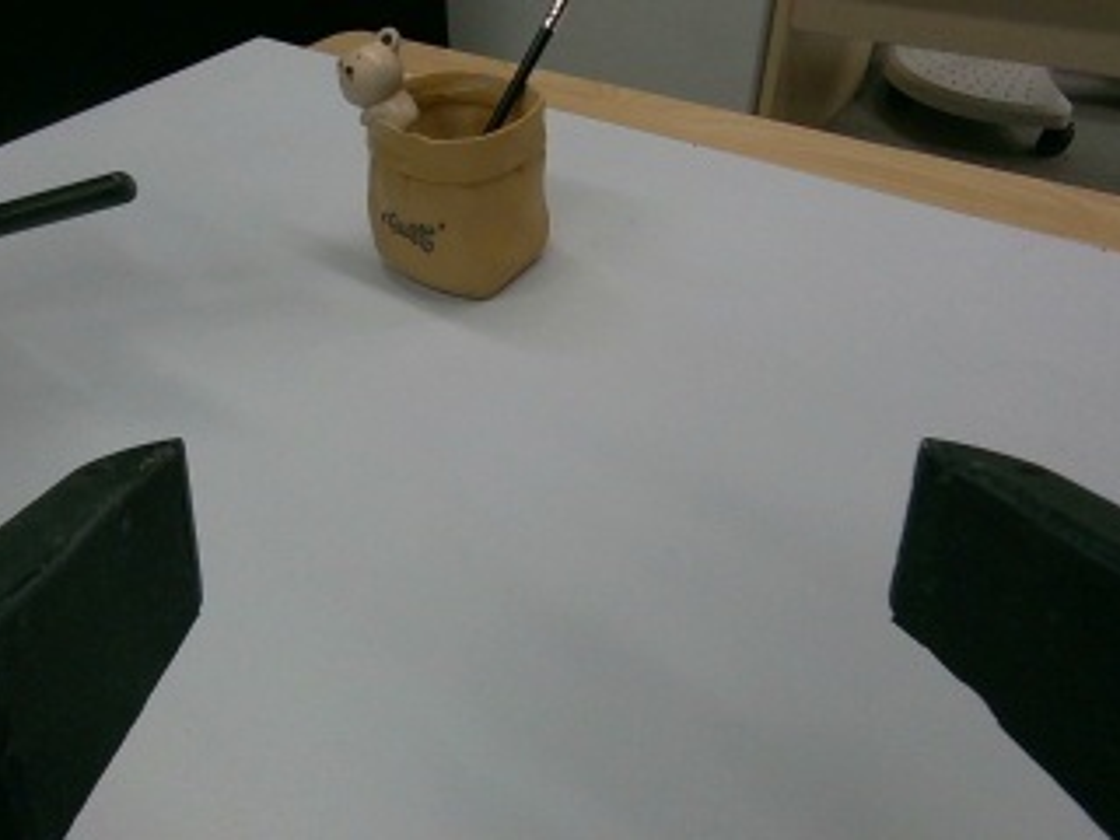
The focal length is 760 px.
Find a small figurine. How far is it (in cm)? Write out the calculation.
Location: (369, 68)
Edge pixels: (341, 90), (402, 76)
Apparent size = sqrt((402 - 341)^2 + (90 - 76)^2) = 63 px
Real size: about 2.5 cm
Depth = focal length * real size / apparent size = 760 * 2.5 / 63 = 30.2 cm
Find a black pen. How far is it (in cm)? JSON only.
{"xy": [533, 57], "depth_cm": 32.3}
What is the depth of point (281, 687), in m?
0.222
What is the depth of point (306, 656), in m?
0.228
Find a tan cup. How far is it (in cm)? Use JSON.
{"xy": [456, 204], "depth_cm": 31.5}
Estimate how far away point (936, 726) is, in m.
0.198
